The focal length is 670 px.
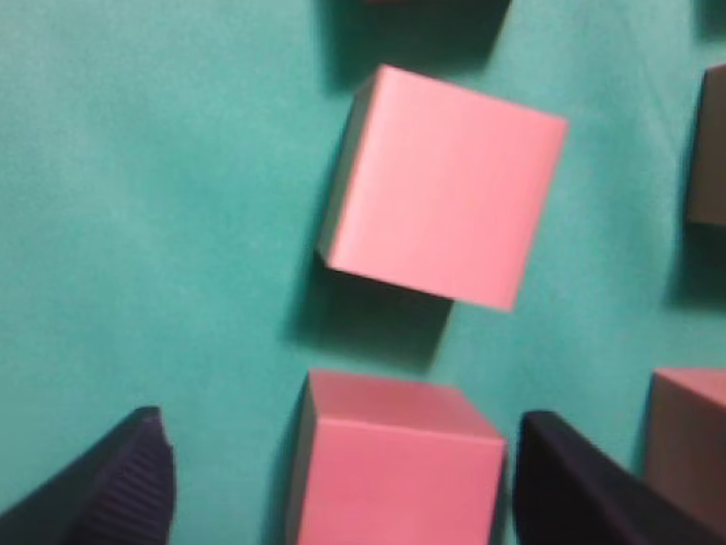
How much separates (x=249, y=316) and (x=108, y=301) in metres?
0.03

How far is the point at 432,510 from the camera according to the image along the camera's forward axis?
10.7cm

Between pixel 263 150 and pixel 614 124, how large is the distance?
68 millimetres

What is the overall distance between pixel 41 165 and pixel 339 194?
5.6cm

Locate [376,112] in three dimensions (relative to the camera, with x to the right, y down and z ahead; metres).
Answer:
(0.002, -0.024, 0.098)

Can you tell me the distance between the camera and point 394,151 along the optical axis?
100 millimetres

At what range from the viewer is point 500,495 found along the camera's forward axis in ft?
0.46

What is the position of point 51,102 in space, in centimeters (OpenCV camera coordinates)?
(-5.6, -3.1, 11.9)

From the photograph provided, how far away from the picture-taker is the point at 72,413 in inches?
5.01

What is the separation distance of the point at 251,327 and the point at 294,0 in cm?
6.2

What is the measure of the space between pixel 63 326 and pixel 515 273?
3.26 inches

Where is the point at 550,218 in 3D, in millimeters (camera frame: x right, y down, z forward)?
(37, -11, 133)

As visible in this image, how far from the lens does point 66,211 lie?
4.80 inches

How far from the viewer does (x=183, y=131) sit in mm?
122

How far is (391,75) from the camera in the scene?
0.321ft

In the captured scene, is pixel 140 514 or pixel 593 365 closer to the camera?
pixel 140 514

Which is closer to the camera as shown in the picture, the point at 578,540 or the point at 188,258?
the point at 578,540

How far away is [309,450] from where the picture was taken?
0.11m

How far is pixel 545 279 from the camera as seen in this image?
0.442 feet
